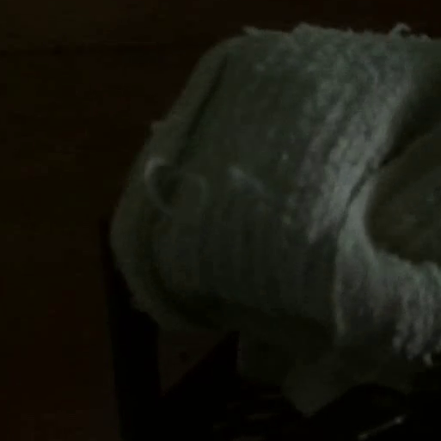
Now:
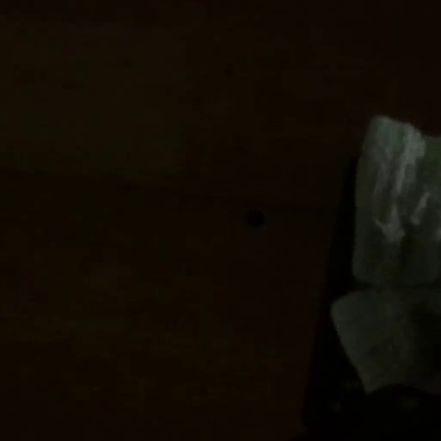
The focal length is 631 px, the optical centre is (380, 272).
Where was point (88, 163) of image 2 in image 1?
[9, 37]
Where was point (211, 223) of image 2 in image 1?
[165, 84]
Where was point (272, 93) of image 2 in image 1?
out of view
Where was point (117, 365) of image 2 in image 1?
[75, 283]
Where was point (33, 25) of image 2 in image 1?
out of view
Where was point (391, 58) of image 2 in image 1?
out of view
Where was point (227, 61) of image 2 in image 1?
out of view
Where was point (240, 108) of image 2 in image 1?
out of view
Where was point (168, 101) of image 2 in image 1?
out of view
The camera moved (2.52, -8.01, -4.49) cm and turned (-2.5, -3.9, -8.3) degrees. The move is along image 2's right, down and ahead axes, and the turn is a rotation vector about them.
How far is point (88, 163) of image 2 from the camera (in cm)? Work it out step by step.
In image 1: (9, 37)
Lens distortion: small
With the camera's turn undone = (9, 37) rotated by (2.5, 3.9, 8.3) degrees = (97, -34)
Disparity in y = -34 − 163 = -197 px
Pixels from centre = -34 − 272 = -306 px
Depth = (focal length × move down − pixels from centre × move ahead) ÷ disparity = (631 × (-8.01) − (-306) × (-4.49)) ÷ (-197) = (-5054.31 − 1373.94) ÷ (-197) = -6428.25 ÷ (-197) = 32.6 cm
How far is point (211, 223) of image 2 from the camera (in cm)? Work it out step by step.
In image 1: (165, 84)
Lens distortion: small
With the camera's turn undone = (165, 84) rotated by (2.5, 3.9, 8.3) degrees = (240, 32)
Disparity in y = 32 − 223 = -191 px
Pixels from centre = 32 − 272 = -240 px
Depth = (focal length × move down − pixels from centre × move ahead) ÷ disparity = (631 × (-8.01) − (-240) × (-4.49)) ÷ (-191) = (-5054.31 − 1077.6) ÷ (-191) = -6131.91 ÷ (-191) = 32.1 cm
